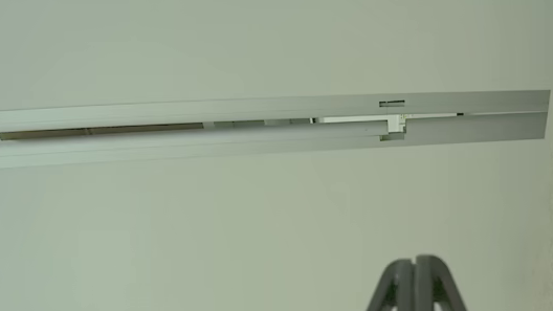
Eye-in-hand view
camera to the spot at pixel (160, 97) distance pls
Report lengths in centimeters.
Maybe 78.5 centimeters.
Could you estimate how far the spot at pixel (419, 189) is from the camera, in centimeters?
Somewhere near 77.0 centimeters.
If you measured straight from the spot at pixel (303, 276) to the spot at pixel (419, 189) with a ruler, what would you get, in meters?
The distance is about 0.258 meters.
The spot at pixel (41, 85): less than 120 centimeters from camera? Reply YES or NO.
YES
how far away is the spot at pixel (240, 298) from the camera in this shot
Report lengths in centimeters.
Around 92.1 centimeters.
